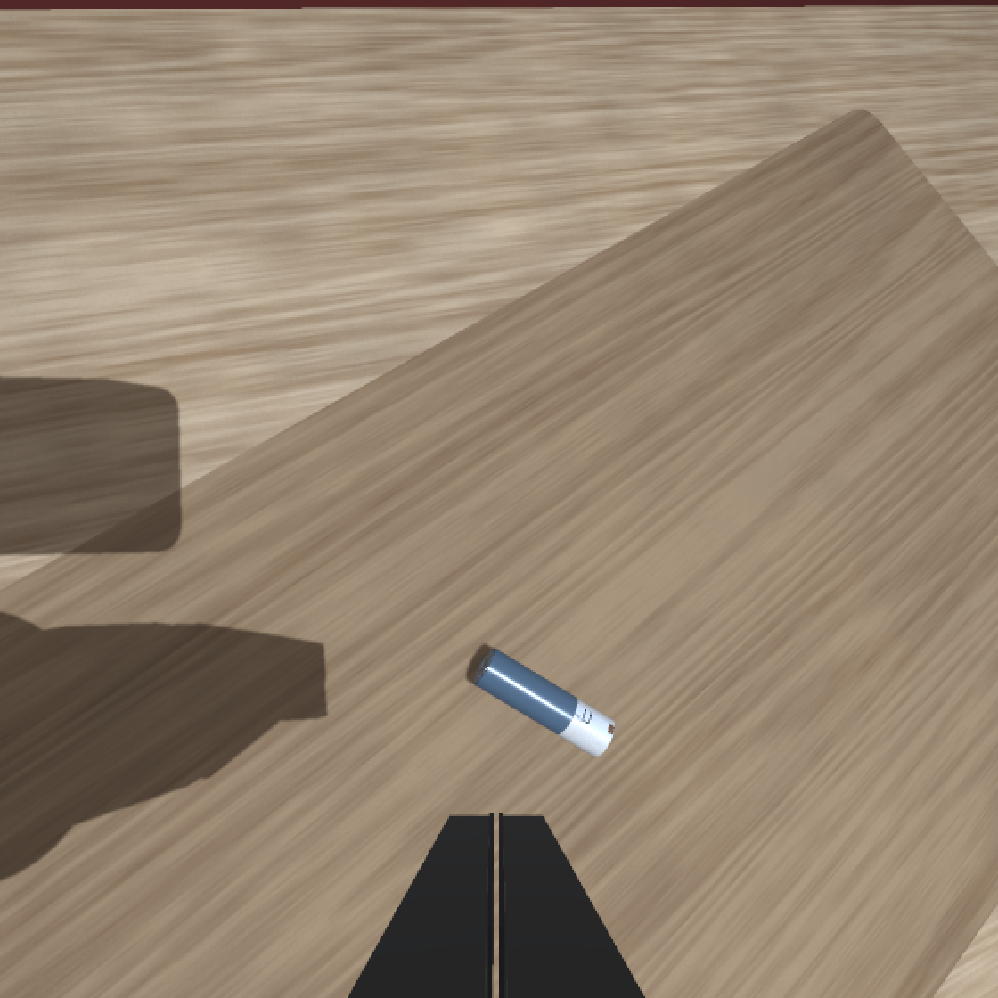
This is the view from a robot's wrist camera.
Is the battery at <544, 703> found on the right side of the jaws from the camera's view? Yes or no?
yes
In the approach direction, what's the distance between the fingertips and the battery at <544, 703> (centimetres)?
12.5
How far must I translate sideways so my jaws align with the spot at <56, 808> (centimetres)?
left: 13.0
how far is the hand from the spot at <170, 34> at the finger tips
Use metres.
0.326
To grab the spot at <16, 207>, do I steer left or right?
left
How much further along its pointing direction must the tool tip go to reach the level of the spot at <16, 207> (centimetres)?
15.0
